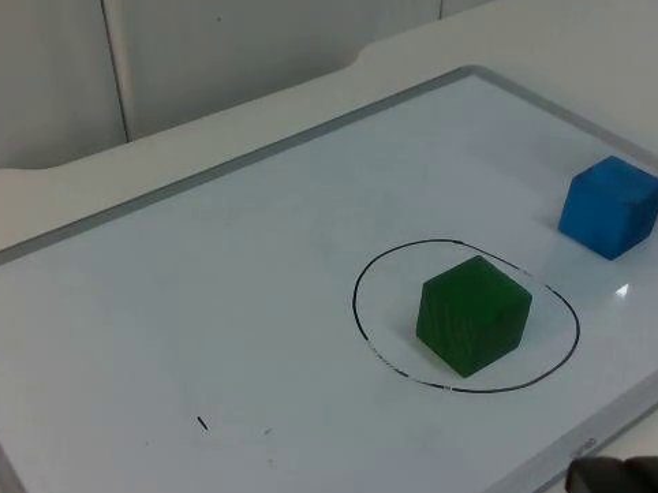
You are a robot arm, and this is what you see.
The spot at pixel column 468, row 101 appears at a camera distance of 31.8 inches.
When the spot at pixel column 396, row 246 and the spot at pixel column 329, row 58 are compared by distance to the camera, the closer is the spot at pixel column 396, row 246.
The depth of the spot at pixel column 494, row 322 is 19.9 inches.
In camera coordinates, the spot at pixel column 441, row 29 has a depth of 37.2 inches.
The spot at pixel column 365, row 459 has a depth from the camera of 18.9 inches.
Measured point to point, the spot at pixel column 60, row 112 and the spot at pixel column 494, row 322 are 17.3 inches apart.
